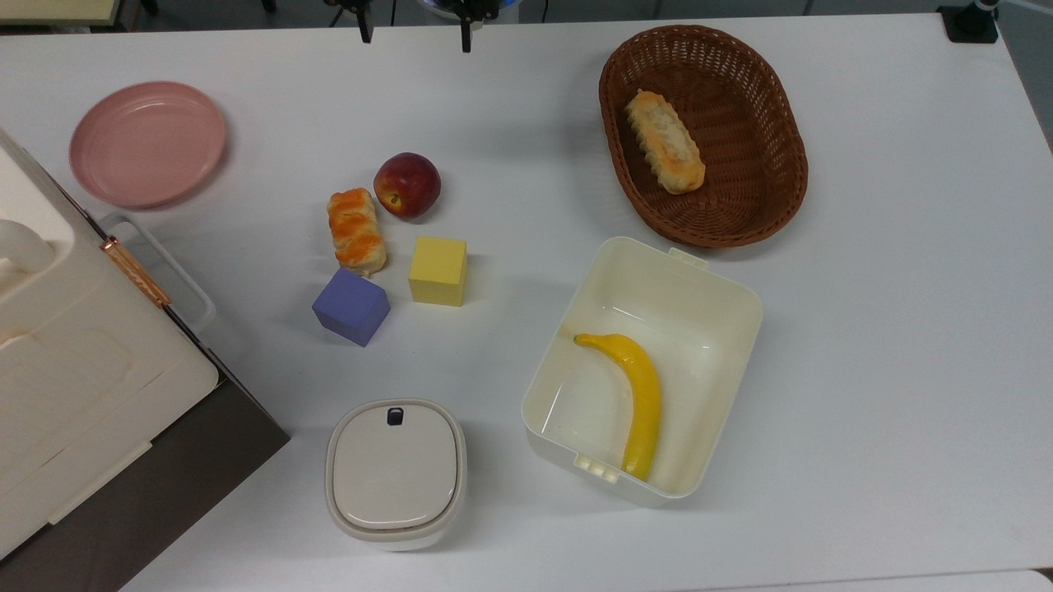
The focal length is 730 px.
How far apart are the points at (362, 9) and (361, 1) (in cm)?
1.6
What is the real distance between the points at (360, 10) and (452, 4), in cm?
9.0
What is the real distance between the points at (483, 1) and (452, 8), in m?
0.029
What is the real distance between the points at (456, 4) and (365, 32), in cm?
9.9
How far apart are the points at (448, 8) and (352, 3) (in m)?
0.086
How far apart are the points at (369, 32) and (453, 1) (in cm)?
10.4
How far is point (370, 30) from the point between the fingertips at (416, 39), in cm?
4.3
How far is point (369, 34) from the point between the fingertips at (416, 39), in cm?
4.3
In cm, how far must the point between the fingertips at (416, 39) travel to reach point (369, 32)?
4.3
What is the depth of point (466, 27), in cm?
65.1
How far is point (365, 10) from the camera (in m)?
0.654
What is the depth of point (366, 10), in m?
0.659
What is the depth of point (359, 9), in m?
0.640
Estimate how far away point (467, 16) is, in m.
0.636
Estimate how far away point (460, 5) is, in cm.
62.6
